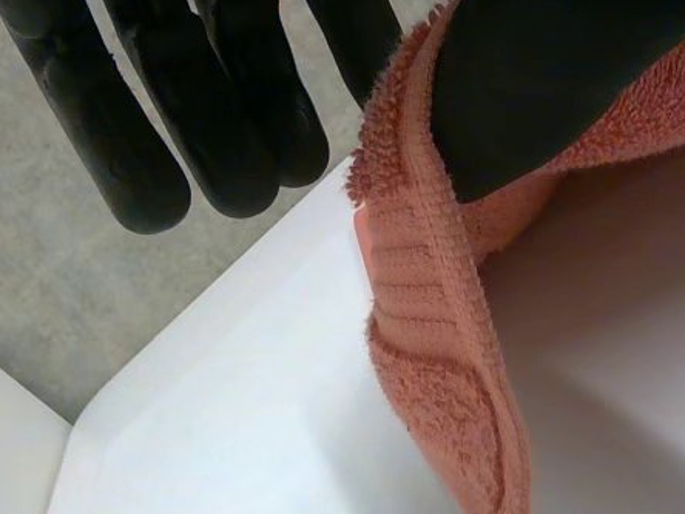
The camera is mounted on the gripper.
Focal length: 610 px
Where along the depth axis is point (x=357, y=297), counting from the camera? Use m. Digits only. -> 0.395
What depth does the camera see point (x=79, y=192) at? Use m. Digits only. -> 0.600
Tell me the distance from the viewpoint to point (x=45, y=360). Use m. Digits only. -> 0.632
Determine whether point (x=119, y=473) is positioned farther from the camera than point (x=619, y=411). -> yep
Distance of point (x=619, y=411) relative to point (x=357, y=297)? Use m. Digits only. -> 0.212
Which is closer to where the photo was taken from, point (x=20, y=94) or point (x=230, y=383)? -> point (x=230, y=383)
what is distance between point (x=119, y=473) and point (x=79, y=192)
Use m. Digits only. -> 0.291
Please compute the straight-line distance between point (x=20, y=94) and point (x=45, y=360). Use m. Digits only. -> 0.277
